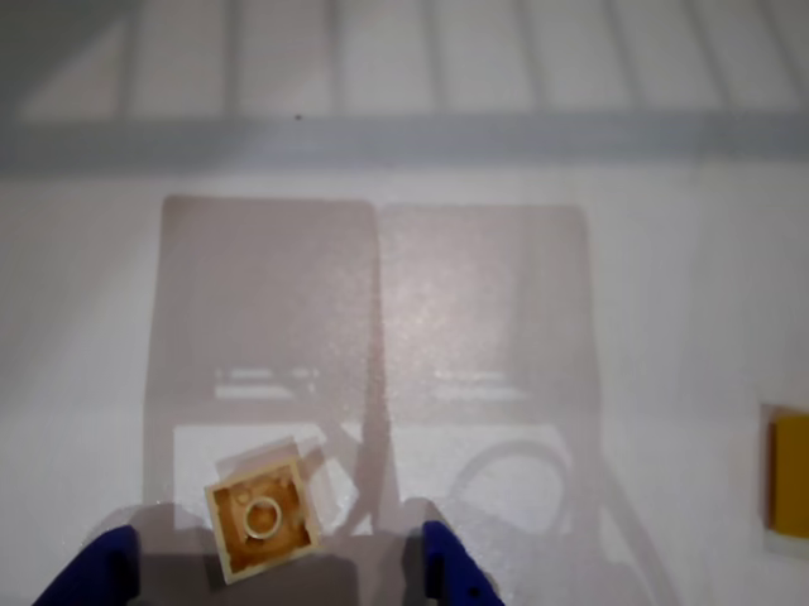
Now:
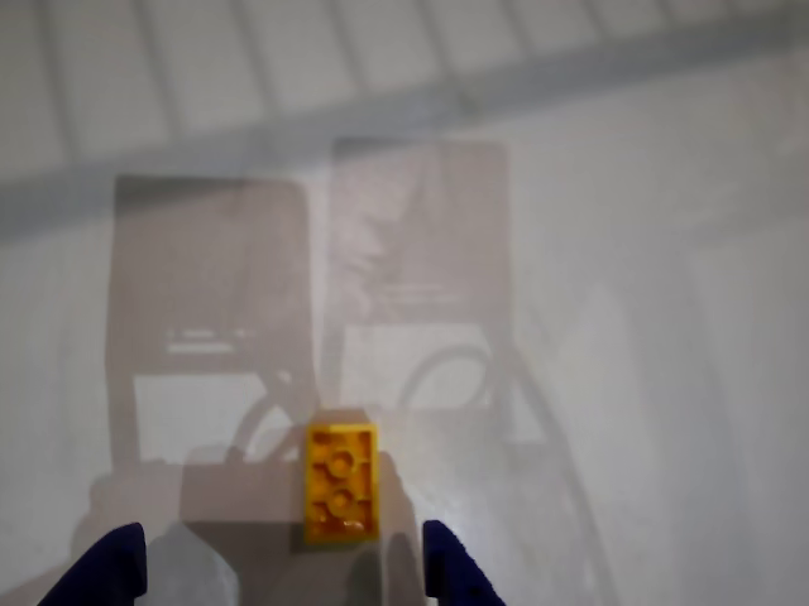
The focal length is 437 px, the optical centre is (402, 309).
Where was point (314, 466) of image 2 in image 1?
moved
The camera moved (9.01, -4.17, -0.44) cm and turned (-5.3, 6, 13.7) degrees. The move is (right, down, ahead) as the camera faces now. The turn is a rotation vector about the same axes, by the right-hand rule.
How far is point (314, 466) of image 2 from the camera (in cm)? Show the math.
Match in image 1: it moved, so can't triangulate
Depth by eye ≈ 13.2 cm
